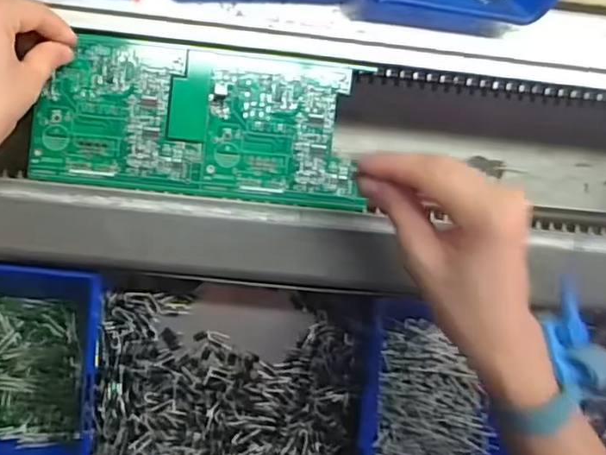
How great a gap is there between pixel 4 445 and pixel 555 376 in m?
0.345

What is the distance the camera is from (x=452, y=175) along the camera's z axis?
0.319 m

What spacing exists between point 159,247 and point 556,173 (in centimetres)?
35.6

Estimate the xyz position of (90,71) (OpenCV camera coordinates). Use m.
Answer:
(-0.136, -0.100, 0.383)

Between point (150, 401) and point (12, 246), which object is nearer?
point (12, 246)

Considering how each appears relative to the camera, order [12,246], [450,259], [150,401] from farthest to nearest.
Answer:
[150,401], [12,246], [450,259]

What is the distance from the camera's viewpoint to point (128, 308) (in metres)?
0.435

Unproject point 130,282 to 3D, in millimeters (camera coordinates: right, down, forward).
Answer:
(-125, 39, 440)

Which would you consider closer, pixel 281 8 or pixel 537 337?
pixel 537 337

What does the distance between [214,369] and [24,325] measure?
0.452 feet

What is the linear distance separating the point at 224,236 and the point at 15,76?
0.157 m

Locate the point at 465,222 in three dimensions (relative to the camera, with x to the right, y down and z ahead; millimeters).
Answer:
(75, -3, 317)

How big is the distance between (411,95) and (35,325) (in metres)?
0.354

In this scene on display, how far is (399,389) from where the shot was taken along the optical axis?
1.505 feet

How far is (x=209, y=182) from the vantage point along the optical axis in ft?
1.322

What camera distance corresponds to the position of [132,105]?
0.390m

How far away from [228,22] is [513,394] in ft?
0.879

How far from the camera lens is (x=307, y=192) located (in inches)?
16.51

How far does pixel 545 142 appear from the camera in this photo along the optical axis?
559 mm

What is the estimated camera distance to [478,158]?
1.797ft

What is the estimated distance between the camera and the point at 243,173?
40.8 cm

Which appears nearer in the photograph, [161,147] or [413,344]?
[161,147]

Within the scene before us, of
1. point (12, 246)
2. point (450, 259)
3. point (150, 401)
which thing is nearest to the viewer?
point (450, 259)
